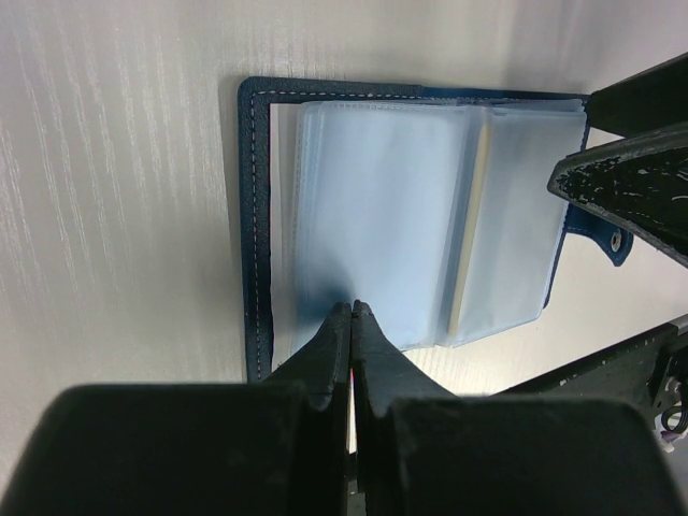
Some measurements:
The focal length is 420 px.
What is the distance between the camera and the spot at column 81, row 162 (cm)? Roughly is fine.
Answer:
About 10 centimeters from the camera.
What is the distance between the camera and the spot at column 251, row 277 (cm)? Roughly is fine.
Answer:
About 13 centimeters from the camera.
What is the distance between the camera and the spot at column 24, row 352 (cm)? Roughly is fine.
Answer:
About 11 centimeters from the camera.
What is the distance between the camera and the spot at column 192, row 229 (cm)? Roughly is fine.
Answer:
About 12 centimeters from the camera.
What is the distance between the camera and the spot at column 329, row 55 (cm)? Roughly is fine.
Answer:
About 12 centimeters from the camera.
